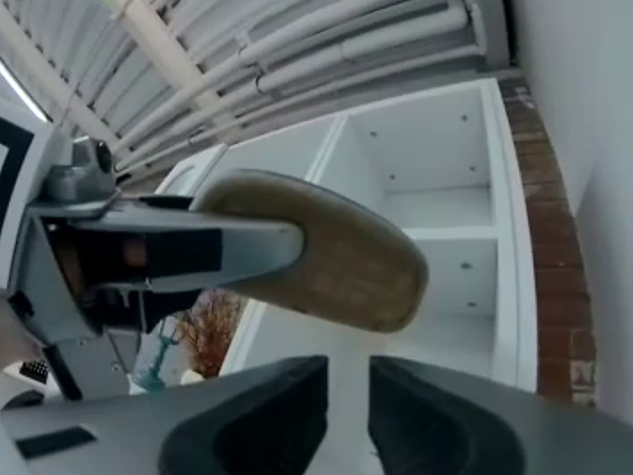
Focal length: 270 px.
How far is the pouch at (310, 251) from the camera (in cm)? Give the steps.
Real size ≈ 7.0 cm
Edge pixels: (293, 309), (328, 190)
Size in pixels = √((328 - 293)² + (309 - 190)²) = 124 px
Distance = focal length × real size / size in pixels = 270 × 7.0 / 124 = 15.2 cm
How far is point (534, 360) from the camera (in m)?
0.17
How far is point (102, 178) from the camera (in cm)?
10.7
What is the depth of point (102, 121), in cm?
239.9
